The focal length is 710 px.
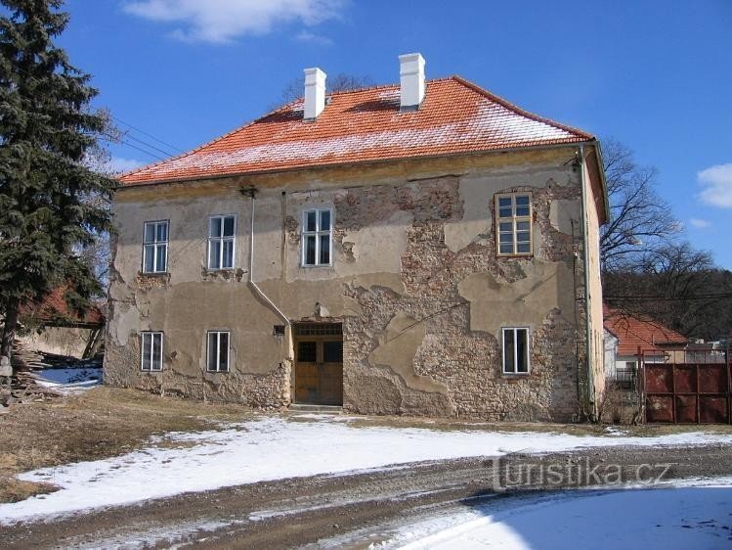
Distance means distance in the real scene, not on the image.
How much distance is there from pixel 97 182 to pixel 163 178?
3.05 meters

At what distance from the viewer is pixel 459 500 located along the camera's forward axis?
8.36 metres

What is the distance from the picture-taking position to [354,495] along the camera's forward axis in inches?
342

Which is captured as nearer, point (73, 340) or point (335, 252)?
point (335, 252)

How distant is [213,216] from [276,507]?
43.8ft

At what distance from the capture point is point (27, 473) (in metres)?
9.82

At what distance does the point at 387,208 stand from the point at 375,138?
237 centimetres

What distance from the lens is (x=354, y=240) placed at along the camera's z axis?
61.4ft

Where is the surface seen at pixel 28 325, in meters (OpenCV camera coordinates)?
(-10.33, 1.54, 21.88)

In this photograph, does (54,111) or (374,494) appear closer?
(374,494)

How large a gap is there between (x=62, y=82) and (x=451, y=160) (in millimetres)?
9624

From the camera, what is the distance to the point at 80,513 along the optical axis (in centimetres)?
765

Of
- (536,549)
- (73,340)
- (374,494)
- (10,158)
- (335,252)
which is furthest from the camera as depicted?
(73,340)

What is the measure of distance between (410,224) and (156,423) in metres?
7.79

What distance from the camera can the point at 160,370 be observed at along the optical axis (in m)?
20.3

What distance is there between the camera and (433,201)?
59.3 ft

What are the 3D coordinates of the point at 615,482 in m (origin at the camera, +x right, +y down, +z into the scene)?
(3.28, 2.73, 9.39)

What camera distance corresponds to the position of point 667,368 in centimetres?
1692

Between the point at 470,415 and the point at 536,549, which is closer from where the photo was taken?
the point at 536,549

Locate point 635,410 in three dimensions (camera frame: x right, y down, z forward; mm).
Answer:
(6275, 3148, 16605)

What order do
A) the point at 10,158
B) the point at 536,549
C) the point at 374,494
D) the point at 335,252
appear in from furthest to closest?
the point at 335,252, the point at 10,158, the point at 374,494, the point at 536,549

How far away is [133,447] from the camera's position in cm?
1203

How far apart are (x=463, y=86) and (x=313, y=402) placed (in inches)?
405
